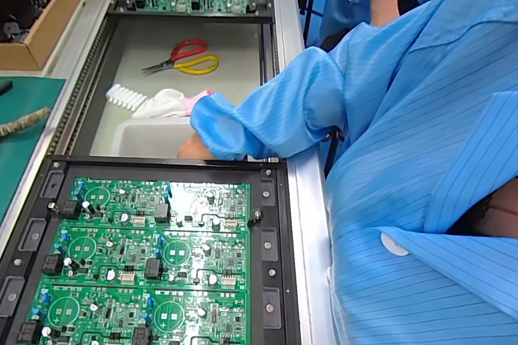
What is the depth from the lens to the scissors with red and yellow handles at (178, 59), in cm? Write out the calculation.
Edge pixels: (141, 69), (215, 69)
Physical size across the line of sight ≈ 16.4 cm
Size in pixels = 215 - 141 = 74 px
Focal length ≈ 310 px
Distance = focal length * physical size / size in pixels = 310 * 16.4 / 74 = 68.7 cm
